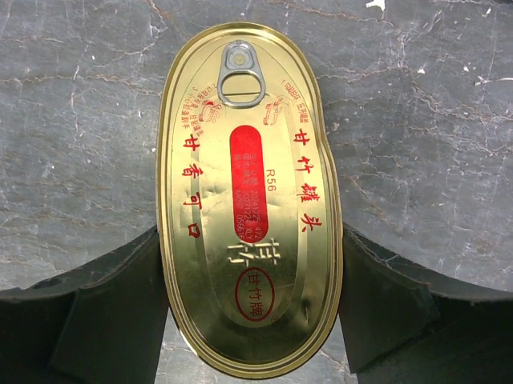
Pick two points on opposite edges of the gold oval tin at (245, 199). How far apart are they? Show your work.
True size ≈ 7.2 cm
Edges: (158, 210), (337, 189)
Size in pixels = √((337 - 158)² + (210 - 189)²) = 180 px
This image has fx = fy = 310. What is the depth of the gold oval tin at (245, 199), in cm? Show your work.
Distance from the camera = focal length · true size / size in pixels = 310 · 7.2 / 180 = 12.4 cm
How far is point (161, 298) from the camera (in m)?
0.119
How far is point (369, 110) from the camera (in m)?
0.186
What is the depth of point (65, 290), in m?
0.068
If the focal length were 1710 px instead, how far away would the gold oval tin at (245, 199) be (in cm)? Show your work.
Distance from the camera = focal length · true size / size in pixels = 1710 · 7.2 / 180 = 68.4 cm
